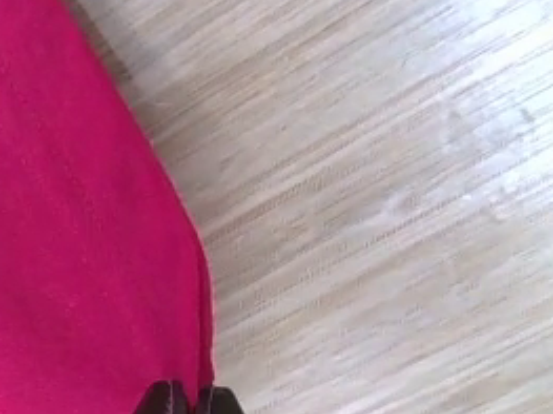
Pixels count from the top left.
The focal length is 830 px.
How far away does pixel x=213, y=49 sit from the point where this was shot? ~6 in.
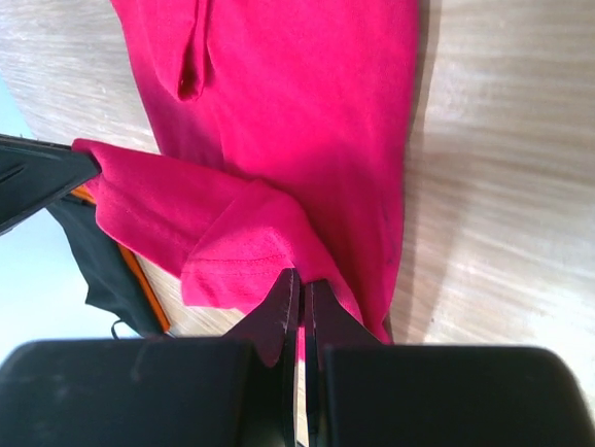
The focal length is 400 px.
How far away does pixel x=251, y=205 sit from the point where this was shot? ~8 in.
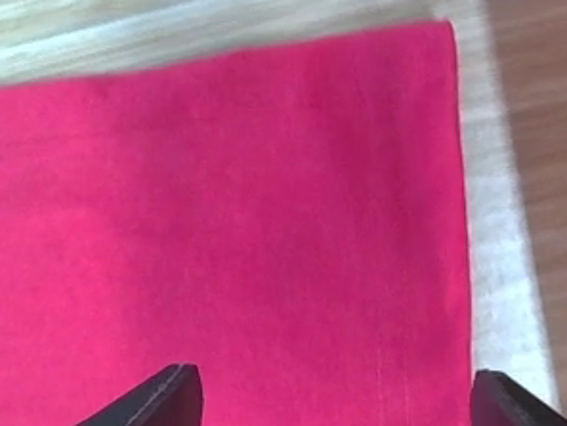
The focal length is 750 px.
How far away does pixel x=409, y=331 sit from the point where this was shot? ~7 in.
